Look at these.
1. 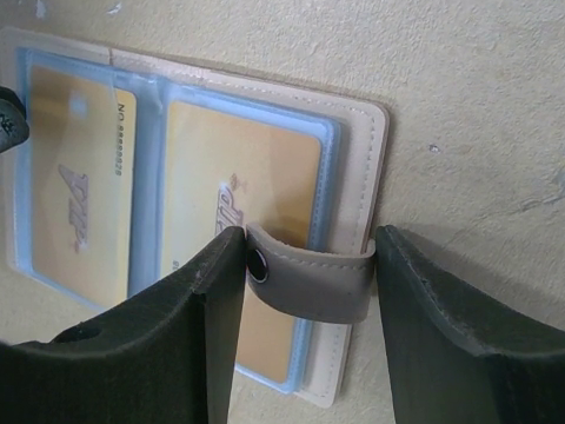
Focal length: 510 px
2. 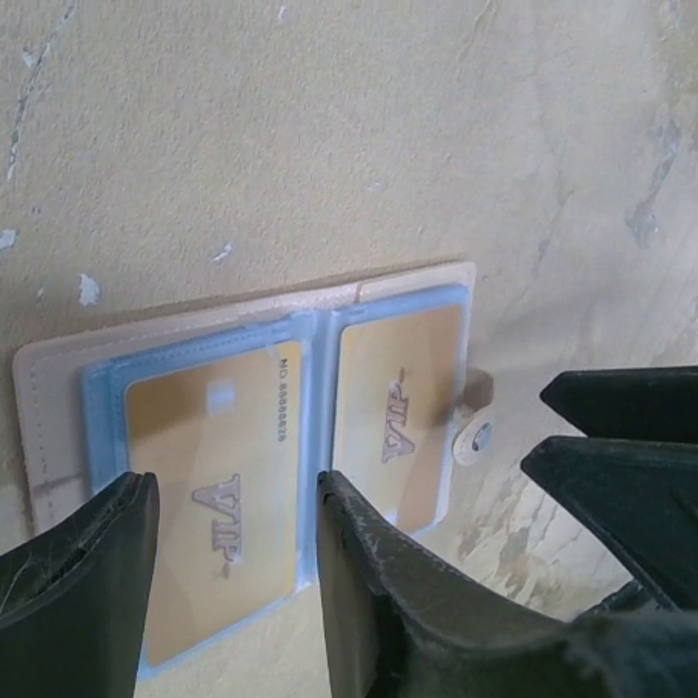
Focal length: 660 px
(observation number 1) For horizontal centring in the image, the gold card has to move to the right.
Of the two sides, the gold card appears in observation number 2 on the left.
